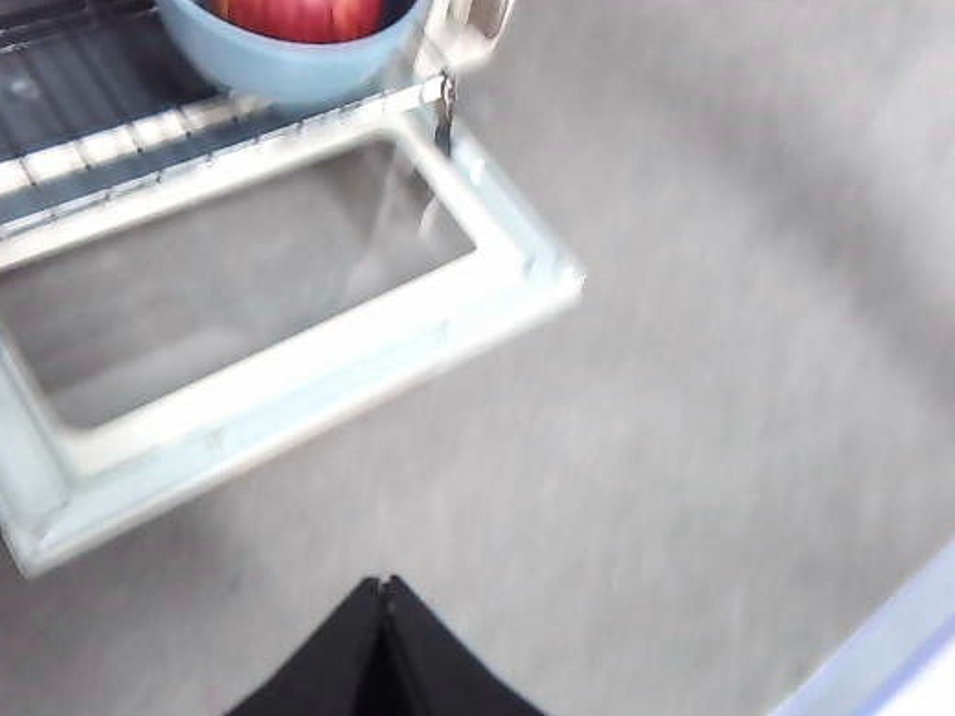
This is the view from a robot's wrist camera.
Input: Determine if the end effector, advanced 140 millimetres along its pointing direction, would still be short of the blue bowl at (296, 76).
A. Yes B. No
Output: A
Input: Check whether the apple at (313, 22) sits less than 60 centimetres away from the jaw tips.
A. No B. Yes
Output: B
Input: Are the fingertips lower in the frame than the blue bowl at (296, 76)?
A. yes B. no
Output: A
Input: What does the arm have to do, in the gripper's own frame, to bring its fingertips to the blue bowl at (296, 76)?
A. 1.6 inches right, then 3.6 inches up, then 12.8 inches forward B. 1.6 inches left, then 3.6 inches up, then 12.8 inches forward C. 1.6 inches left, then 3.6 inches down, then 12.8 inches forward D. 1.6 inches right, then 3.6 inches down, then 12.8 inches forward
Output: B
